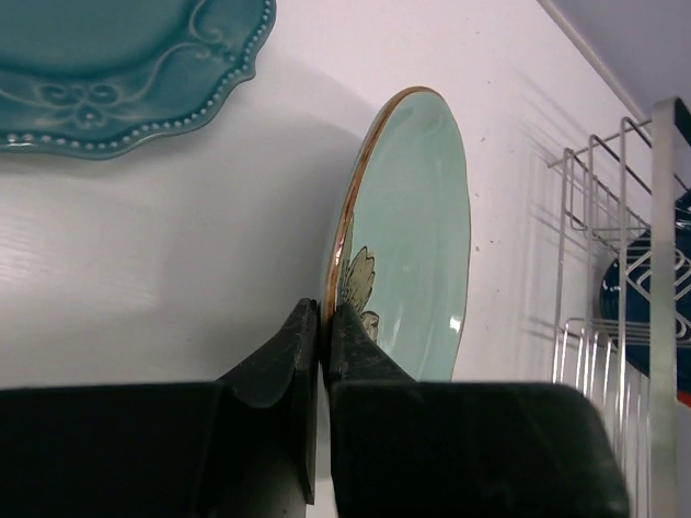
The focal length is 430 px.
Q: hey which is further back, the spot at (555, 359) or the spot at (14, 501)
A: the spot at (555, 359)
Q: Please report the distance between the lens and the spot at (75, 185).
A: 172 mm
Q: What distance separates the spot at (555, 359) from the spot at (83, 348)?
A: 376 mm
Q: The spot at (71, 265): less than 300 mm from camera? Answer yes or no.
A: yes
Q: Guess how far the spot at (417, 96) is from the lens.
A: 183 mm
